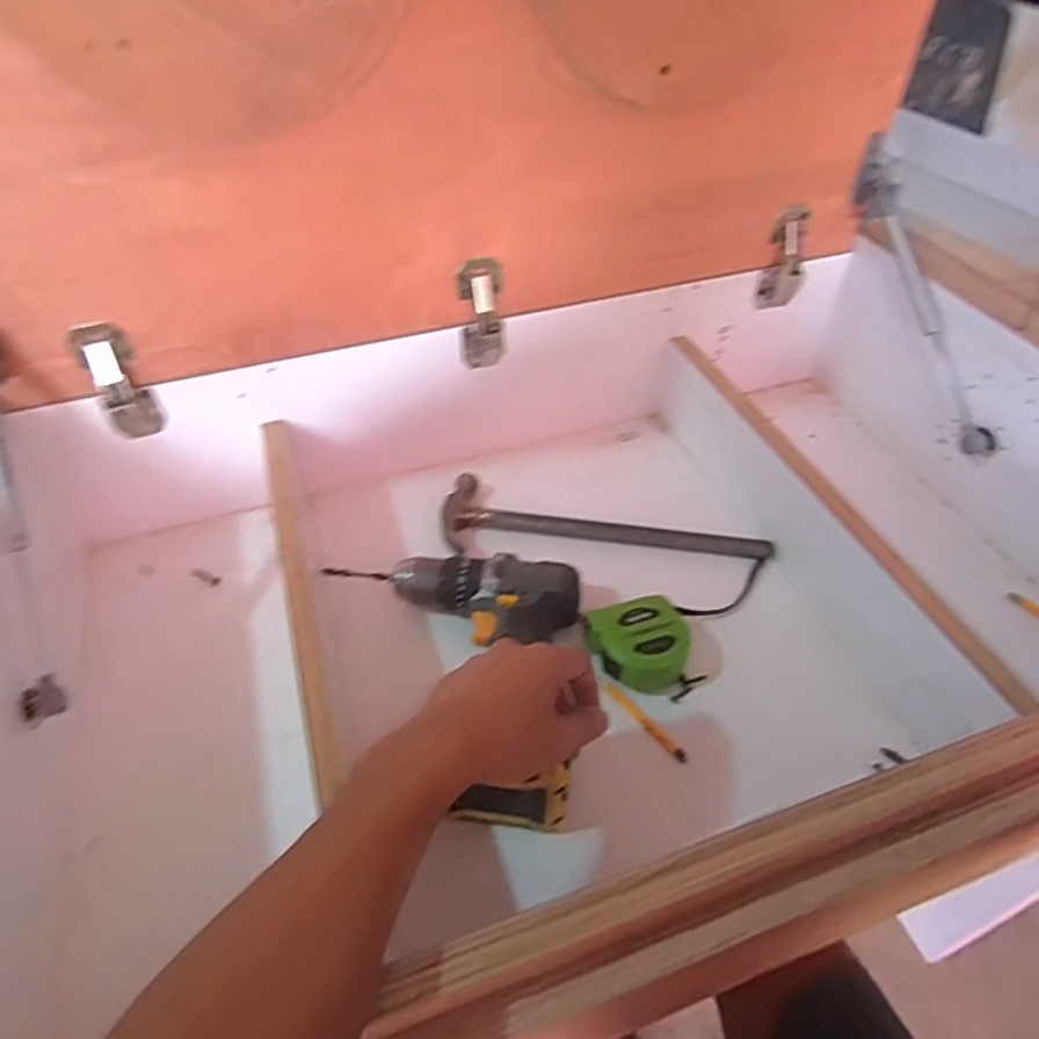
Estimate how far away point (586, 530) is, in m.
0.70
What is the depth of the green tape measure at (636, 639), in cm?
58.5
